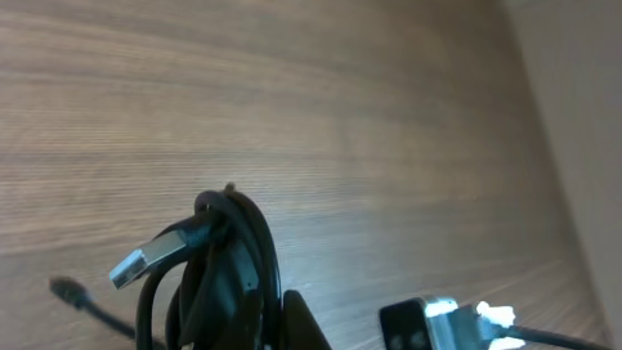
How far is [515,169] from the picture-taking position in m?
0.689

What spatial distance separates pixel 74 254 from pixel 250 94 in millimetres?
192

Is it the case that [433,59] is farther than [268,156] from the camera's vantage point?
Yes

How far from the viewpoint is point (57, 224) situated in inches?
9.36

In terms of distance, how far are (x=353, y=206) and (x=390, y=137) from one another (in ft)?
0.370

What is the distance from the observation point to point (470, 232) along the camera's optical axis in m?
0.549

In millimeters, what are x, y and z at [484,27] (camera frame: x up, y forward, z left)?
(260, 753, -305)

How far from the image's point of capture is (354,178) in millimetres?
427

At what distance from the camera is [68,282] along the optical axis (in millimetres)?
235

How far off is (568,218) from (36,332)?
82.9 cm

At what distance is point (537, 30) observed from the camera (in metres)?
0.839

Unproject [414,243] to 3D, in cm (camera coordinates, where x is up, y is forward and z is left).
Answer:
(-7.4, 46.5, -11.0)

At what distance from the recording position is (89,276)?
24.3 centimetres

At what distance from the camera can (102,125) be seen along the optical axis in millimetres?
269

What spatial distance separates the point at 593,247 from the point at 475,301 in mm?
405

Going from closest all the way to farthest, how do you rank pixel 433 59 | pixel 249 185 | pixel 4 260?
pixel 4 260 < pixel 249 185 < pixel 433 59

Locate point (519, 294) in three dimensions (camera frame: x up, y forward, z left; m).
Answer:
(-0.161, 0.595, -0.282)

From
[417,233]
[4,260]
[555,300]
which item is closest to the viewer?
[4,260]

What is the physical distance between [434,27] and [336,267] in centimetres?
42.0

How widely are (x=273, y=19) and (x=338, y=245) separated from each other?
226 mm

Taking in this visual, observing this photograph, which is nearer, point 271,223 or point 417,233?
point 271,223

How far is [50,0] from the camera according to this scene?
0.867 feet

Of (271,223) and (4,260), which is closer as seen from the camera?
(4,260)
